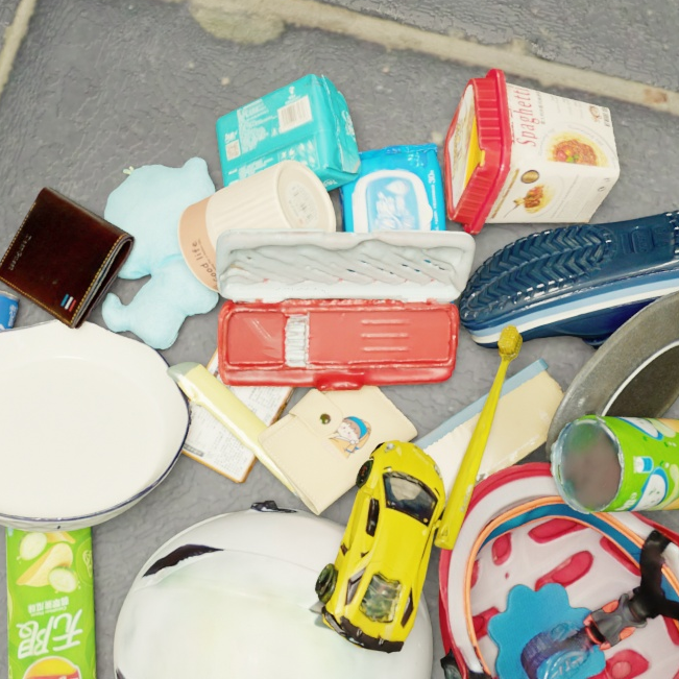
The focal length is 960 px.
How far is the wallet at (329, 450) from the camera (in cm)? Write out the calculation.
Edge pixels: (282, 480), (386, 396)
Real size across the line of sight: about 11.2 cm
Size in pixels = sqrt((386 - 282)^2 + (480 - 396)^2) = 134 px
Distance from the camera = focal length * real size / size in pixels = 960 * 11.2 / 134 = 80.2 cm
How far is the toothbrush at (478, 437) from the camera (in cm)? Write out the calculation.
Edge pixels: (516, 326), (441, 549)
Real size across the line of sight: about 17.6 cm
Size in pixels = sqrt((516 - 441)^2 + (549 - 326)^2) = 235 px
Distance from the camera = focal length * real size / size in pixels = 960 * 17.6 / 235 = 71.9 cm
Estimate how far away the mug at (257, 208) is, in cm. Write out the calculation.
Edge pixels: (184, 257), (324, 186)
Real size across the line of sight: about 13.2 cm
Size in pixels = sqrt((324 - 184)^2 + (257 - 186)^2) = 157 px
Distance from the camera = focal length * real size / size in pixels = 960 * 13.2 / 157 = 80.7 cm
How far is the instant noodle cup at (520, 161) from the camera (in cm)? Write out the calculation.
Edge pixels: (443, 151), (617, 151)
Real size across the line of sight: about 14.9 cm
Size in pixels = 617 - 443 = 174 px
Distance from the camera = focal length * real size / size in pixels = 960 * 14.9 / 174 = 82.2 cm
